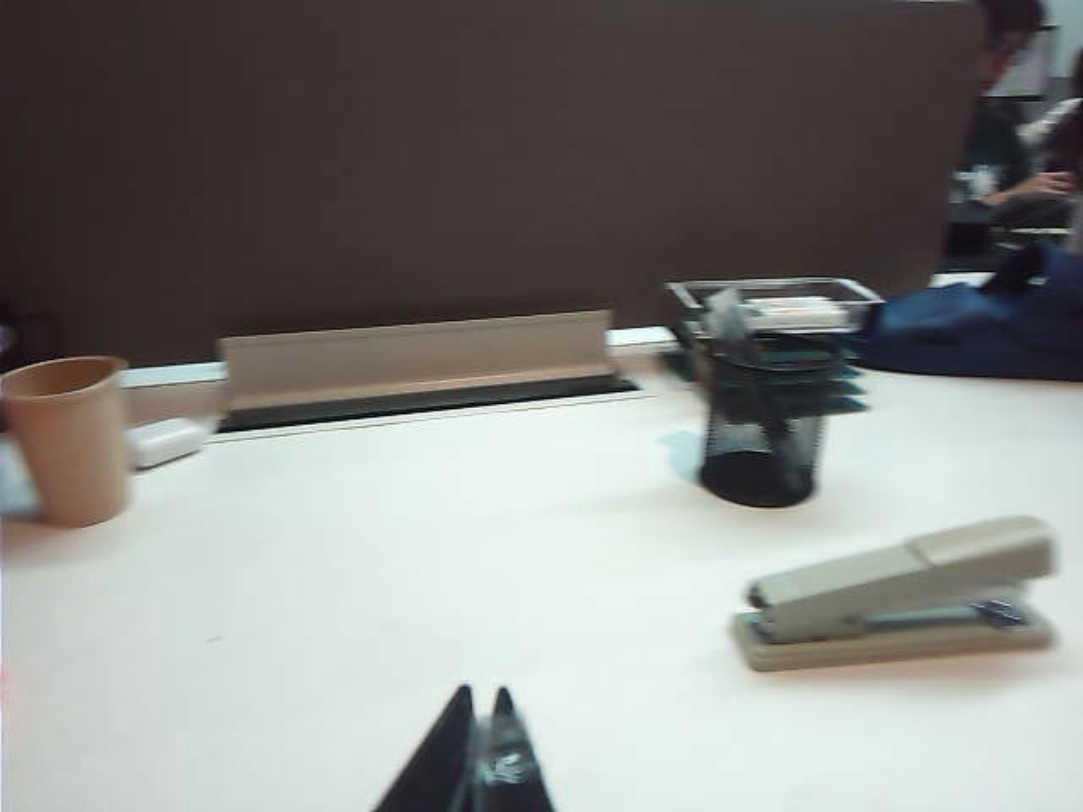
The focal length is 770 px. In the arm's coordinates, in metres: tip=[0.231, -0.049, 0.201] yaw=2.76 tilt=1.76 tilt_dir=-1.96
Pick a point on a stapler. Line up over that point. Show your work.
Stapler: pixel (938, 592)
Going straight down, the gripper lands: below the image
Error right in the image ≈ 0.182 m
Error up in the image ≈ 0.243 m
Image right, in the arm's axes = (cos(yaw), sin(yaw)) = (cos(2.76), sin(2.76)) = (-0.928, 0.372)
Image up, in the arm's axes = (-sin(yaw), cos(yaw)) = (-0.372, -0.928)
Move = error right × image right + error up × image up = 0.182 × (-0.928, 0.372) + 0.243 × (-0.372, -0.928) = (-0.259, -0.158) m
Goal = tip + move = (0.231, -0.049) + (-0.259, -0.158) = (-0.028, -0.207) m
Length of the move = √((-0.259)² + (-0.158)²) = 0.303 m
Lined up before the move (within 0.02 m)? 0.303 ≥ 0.02, so no
